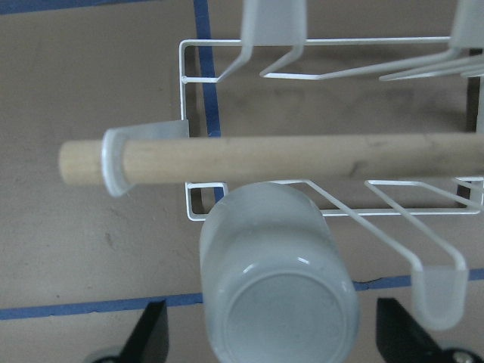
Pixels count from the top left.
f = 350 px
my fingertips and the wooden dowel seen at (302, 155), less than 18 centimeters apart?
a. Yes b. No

a. Yes

